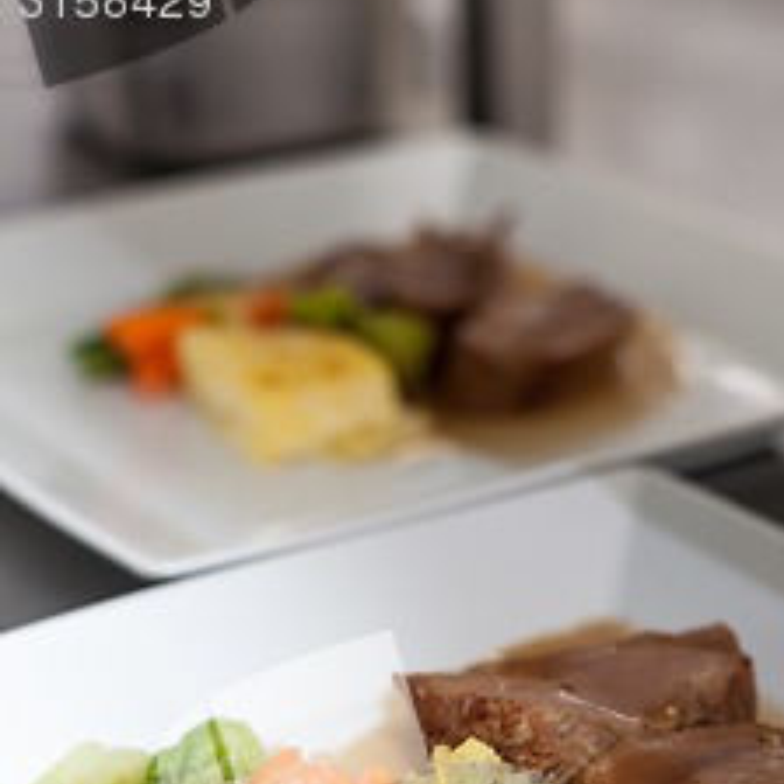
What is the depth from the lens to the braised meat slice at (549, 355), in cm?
103.2
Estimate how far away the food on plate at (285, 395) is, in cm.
99.8
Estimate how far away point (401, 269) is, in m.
1.074
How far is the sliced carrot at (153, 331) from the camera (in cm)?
103.4
